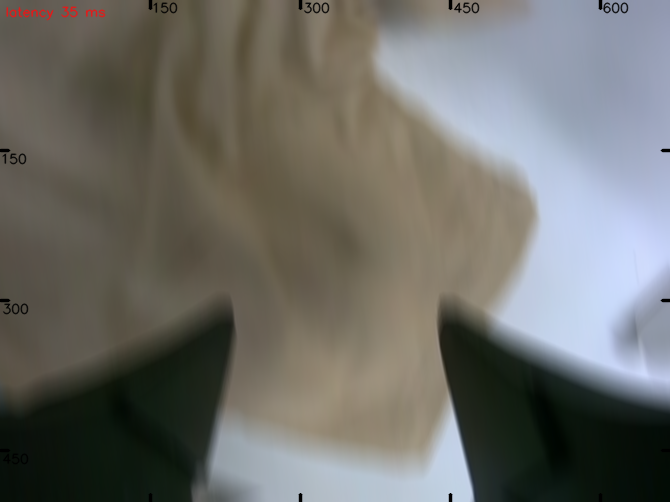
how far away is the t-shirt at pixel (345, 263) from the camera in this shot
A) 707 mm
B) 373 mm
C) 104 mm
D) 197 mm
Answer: D) 197 mm
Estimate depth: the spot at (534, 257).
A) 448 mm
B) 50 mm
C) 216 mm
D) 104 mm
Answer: C) 216 mm
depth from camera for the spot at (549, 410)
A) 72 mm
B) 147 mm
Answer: A) 72 mm
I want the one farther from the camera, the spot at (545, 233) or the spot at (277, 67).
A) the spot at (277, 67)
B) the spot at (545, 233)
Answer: B) the spot at (545, 233)
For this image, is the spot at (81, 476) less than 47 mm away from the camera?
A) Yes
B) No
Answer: B) No
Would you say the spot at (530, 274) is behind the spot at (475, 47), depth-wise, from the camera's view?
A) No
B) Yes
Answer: B) Yes
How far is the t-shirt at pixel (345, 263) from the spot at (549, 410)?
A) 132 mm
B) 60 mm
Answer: A) 132 mm
